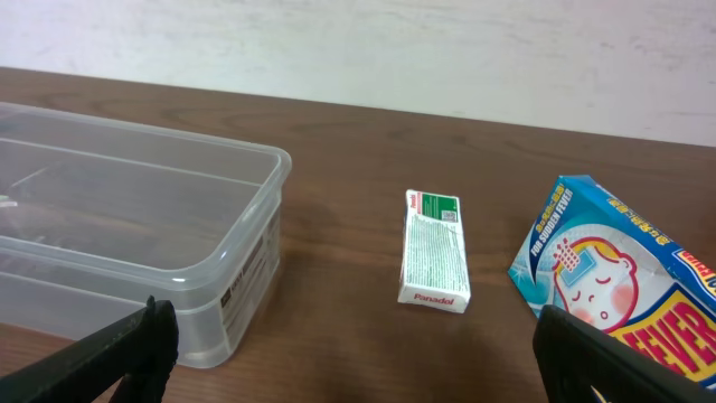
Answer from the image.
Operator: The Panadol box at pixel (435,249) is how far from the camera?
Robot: 29.5 cm.
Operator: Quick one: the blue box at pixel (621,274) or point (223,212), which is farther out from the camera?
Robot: Point (223,212).
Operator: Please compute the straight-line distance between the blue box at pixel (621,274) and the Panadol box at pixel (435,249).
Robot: 12.4 cm.
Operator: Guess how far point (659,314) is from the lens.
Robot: 19.1 cm.
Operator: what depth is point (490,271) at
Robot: 31.3 cm.
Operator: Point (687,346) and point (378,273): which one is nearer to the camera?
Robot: Point (687,346).
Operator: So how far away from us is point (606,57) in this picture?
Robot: 50.5 cm.
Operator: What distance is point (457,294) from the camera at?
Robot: 26.1 cm.
